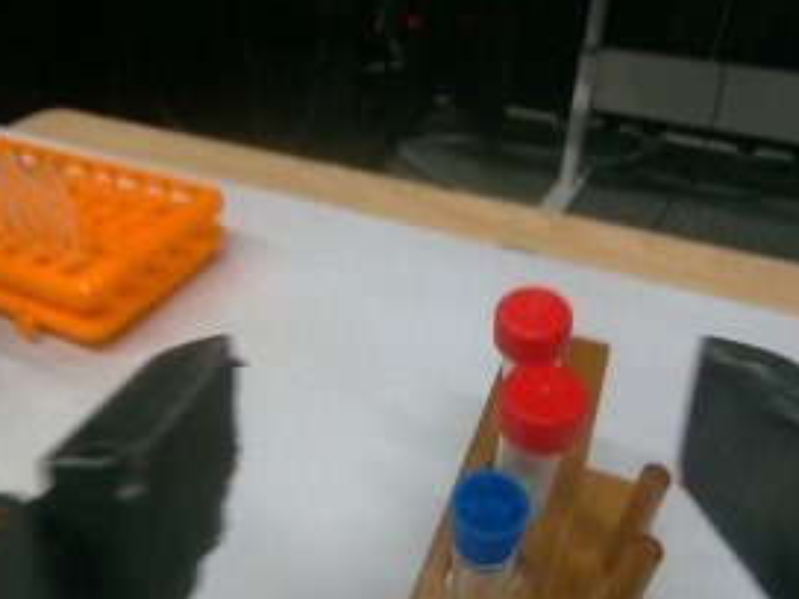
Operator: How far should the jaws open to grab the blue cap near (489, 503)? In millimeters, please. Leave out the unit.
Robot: 15
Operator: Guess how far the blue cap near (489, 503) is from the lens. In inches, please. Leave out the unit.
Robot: 5
